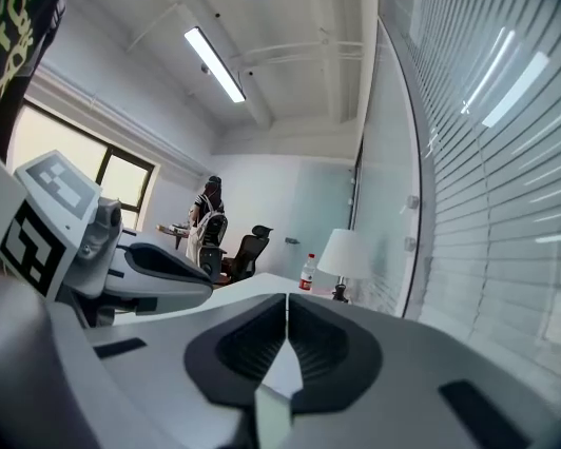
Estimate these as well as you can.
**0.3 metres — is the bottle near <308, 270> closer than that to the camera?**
No.

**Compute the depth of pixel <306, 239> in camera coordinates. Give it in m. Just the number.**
1.92

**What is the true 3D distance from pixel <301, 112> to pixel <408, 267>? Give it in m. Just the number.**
2.61

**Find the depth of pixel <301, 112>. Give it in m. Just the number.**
2.14

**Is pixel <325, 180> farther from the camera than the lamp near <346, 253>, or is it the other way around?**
pixel <325, 180>

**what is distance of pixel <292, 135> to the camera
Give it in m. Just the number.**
2.30

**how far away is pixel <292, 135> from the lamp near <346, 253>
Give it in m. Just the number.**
2.35

